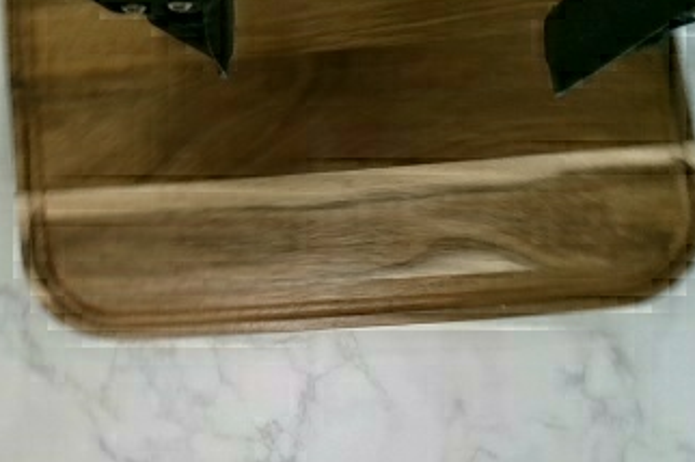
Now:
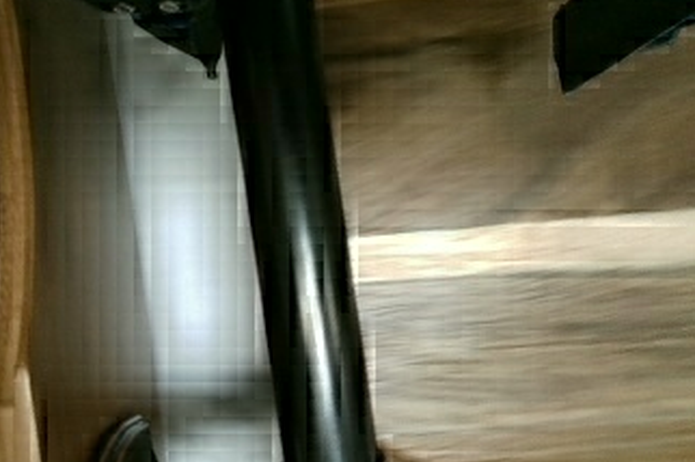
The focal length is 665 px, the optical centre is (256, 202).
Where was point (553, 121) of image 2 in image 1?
[167, 131]
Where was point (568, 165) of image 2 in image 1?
[174, 153]
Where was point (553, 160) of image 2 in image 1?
[167, 151]
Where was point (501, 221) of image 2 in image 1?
[140, 183]
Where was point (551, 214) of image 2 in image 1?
[165, 179]
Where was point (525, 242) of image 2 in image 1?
[152, 194]
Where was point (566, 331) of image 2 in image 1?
[173, 241]
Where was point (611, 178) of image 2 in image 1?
[196, 160]
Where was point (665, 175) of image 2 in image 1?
[224, 159]
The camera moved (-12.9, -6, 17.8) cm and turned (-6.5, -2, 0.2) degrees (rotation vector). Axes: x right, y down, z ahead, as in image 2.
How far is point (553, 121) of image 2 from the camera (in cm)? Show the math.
Same point in image 1: (167, 131)
Lens distortion: small
With the camera's turn undone = (167, 131) rotated by (6.5, 2, -0.2) degrees = (189, 54)
Parallax in x = 189 - 553 = -364 px
Pixels from centre = 189 - 256 = -67 px
Depth = (focal length * move right - pixels from centre * move ahead) / parallax = (665 * (-12.9) - (-67) * 17.8) / (-364) = (-8578.5 - (-1192.6)) / (-364) = -7385.9 / (-364) = 20.3 cm
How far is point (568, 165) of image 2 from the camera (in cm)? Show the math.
Same point in image 1: (174, 153)
Lens distortion: small
With the camera's turn undone = (174, 153) rotated by (6.5, 2, -0.2) degrees = (196, 77)
Parallax in x = 196 - 568 = -372 px
Pixels from centre = 196 - 256 = -60 px
Depth = (focal length * move right - pixels from centre * move ahead) / parallax = (665 * (-12.9) - (-60) * 17.8) / (-372) = (-8578.5 - (-1068)) / (-372) = -7510.5 / (-372) = 20.2 cm
